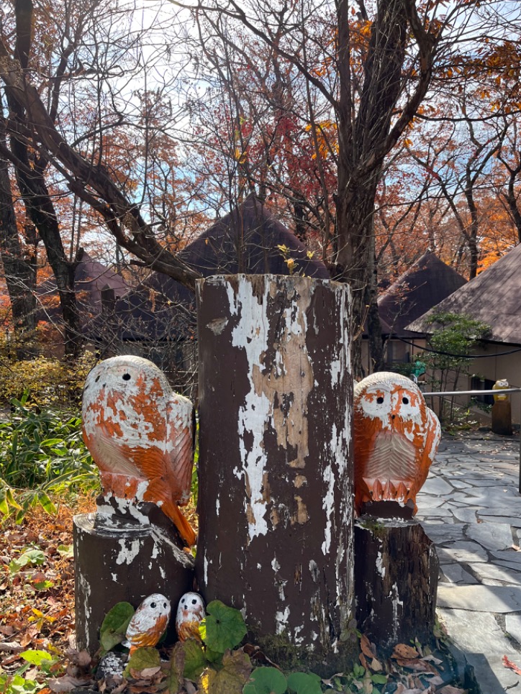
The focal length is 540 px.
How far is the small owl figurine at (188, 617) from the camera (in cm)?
215.2
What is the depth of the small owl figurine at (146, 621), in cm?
209.8
